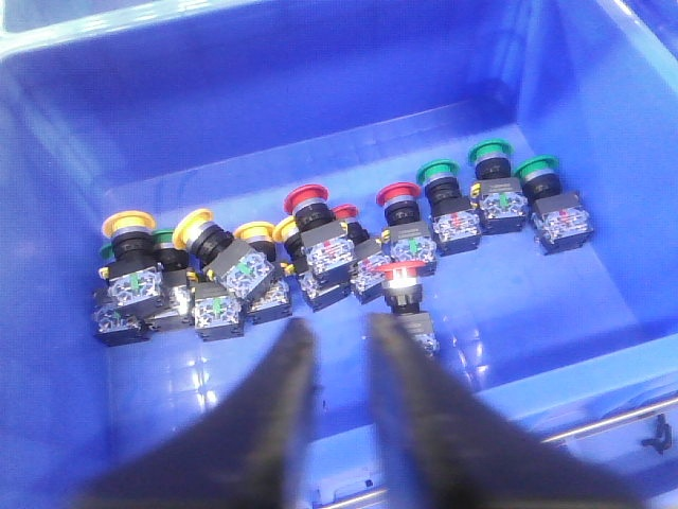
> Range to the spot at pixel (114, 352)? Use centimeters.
The camera is 40.7 cm from the spot at pixel (114, 352).
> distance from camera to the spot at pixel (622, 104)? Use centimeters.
It's roughly 35.2 cm from the lens.
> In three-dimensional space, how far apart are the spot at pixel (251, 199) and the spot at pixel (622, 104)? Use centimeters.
I'd say 30.4 cm.
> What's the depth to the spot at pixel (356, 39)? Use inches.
The spot at pixel (356, 39) sits about 16.6 in away.
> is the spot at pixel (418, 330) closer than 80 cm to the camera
yes
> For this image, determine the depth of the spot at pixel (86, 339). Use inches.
The depth is 14.9 in.
